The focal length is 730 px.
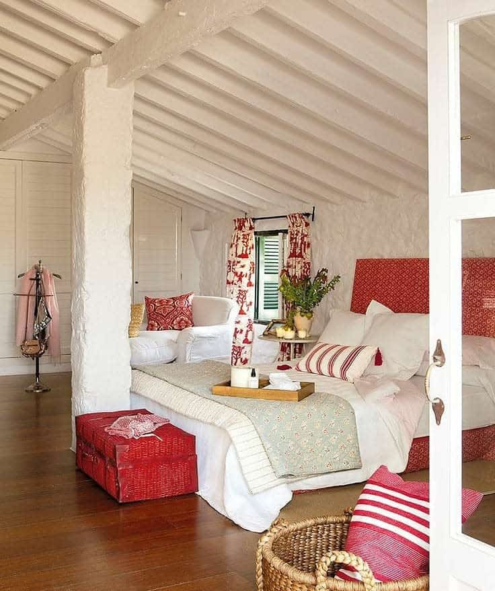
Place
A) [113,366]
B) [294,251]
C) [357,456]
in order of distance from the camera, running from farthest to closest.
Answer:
[294,251] → [113,366] → [357,456]

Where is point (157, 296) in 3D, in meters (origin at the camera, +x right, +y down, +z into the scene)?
(-1.14, 0.01, 9.32)

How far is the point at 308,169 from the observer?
6109 millimetres

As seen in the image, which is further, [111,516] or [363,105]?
[363,105]

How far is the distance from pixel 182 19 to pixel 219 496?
8.48 ft

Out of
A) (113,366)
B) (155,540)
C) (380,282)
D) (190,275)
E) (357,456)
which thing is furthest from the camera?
(190,275)

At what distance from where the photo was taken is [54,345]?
8.09 m

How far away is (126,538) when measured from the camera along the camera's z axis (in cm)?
351

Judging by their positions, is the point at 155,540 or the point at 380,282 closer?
the point at 155,540

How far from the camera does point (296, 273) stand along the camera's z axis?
276 inches

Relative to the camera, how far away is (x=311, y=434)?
4.02 m

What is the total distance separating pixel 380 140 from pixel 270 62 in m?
1.04

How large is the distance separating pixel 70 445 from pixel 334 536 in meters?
2.89

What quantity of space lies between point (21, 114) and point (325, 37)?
3744 mm

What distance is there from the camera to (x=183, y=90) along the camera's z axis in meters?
5.27

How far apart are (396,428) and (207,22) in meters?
2.51

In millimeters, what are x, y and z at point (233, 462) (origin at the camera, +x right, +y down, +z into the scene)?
(-71, 865, 3785)

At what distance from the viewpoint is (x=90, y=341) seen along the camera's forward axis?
4.88 meters

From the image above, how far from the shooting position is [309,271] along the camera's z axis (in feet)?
22.9

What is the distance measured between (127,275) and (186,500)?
1.65m

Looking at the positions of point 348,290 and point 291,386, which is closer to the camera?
point 291,386

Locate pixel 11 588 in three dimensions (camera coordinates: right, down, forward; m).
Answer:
(-0.95, 1.18, 2.94)

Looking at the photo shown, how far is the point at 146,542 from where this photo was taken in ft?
11.3
